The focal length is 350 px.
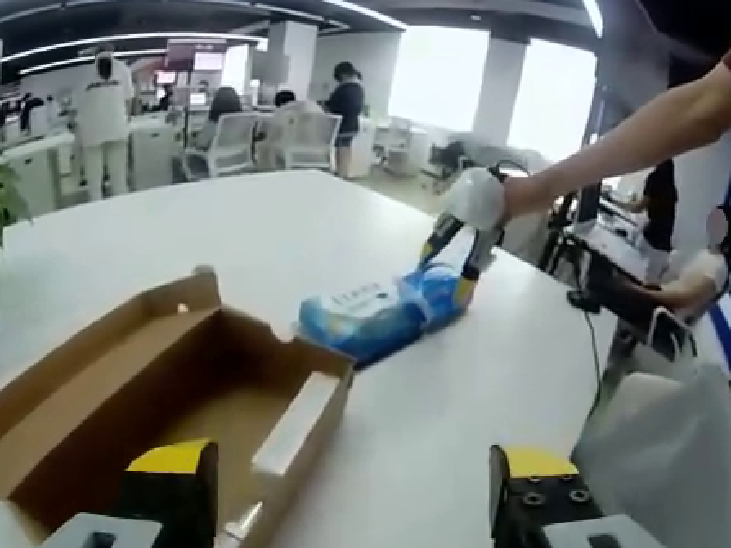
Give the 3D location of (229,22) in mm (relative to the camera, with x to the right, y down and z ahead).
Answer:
(-2473, -4914, 4973)

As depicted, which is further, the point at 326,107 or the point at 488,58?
the point at 488,58

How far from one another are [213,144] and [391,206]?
215.5 cm

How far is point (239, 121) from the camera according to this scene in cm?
264.1

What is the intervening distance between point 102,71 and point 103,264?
2285 millimetres

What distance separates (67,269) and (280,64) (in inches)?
150.72

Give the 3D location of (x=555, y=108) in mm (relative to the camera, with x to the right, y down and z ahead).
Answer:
(2750, -2423, 4054)

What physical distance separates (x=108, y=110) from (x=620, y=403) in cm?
326.3

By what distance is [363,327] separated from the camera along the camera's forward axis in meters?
0.402

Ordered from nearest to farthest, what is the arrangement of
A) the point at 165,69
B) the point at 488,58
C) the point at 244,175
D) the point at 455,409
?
1. the point at 455,409
2. the point at 244,175
3. the point at 165,69
4. the point at 488,58

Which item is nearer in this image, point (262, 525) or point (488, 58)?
point (262, 525)

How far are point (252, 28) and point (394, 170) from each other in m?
4.300

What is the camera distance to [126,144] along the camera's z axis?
2.141 m

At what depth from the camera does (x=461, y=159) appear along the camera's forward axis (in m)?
4.571

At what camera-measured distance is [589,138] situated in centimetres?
90.1

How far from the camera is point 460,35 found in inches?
175.42

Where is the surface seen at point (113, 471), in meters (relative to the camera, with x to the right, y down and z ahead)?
(-0.220, 0.170, 0.206)

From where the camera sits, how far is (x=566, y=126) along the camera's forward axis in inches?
158.95

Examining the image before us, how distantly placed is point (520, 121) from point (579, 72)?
128.5cm

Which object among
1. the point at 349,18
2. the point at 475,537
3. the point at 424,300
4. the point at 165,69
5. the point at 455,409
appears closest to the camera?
the point at 475,537

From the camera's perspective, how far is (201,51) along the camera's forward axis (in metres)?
2.604

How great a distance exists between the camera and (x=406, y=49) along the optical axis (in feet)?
16.677

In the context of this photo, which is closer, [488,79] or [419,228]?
[419,228]
